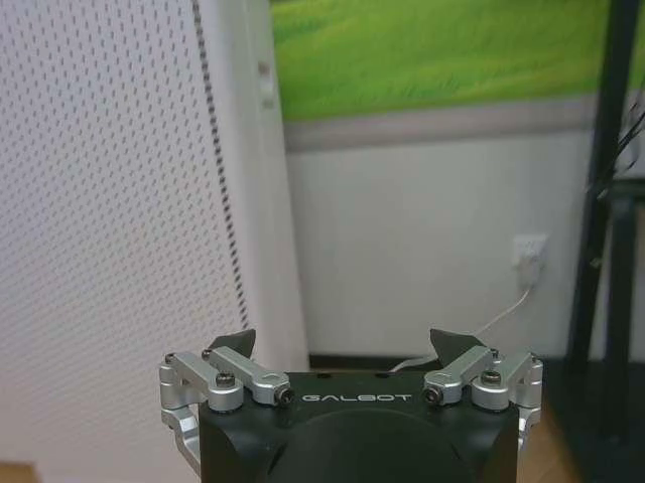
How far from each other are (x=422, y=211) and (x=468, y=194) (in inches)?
4.81

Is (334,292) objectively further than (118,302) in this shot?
Yes

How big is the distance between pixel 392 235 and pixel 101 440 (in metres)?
0.822

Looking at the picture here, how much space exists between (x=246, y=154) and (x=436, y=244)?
653 mm

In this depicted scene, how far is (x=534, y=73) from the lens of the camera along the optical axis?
91.0 cm

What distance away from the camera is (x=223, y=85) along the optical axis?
1.790 ft

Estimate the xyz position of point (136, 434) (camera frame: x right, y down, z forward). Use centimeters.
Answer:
(-36.4, 36.4, 76.3)

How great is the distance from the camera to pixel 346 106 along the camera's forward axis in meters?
1.012

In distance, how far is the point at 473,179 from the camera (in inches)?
39.72

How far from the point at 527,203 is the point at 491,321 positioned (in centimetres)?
34.6

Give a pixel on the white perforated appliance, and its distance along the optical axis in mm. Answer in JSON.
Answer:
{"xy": [110, 200], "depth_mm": 605}

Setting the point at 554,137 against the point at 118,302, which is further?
the point at 554,137

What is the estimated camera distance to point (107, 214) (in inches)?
24.21

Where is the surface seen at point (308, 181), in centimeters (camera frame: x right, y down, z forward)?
(-4.1, -18.0, 109.2)

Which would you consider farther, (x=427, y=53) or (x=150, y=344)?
(x=427, y=53)

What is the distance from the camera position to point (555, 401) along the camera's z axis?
93.1cm

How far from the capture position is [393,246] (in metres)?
1.105

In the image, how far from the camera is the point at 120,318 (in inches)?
26.66
